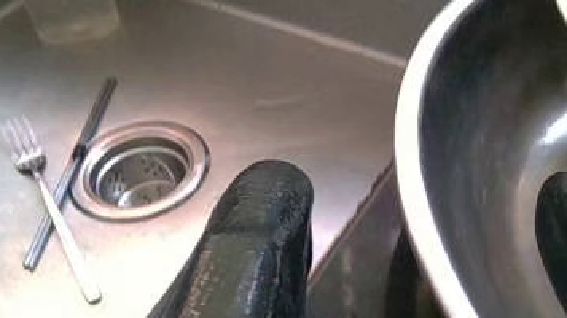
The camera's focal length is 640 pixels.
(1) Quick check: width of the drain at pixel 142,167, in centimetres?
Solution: Just about 9.8 cm.
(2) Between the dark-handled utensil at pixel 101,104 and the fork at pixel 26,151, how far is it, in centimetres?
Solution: Roughly 7.1 cm in a straight line.
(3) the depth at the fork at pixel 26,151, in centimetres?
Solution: Somewhere near 49.1 cm.
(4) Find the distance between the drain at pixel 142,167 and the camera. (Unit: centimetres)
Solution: The depth is 48.6 cm.
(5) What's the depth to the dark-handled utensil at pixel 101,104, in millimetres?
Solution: Looks like 528 mm.
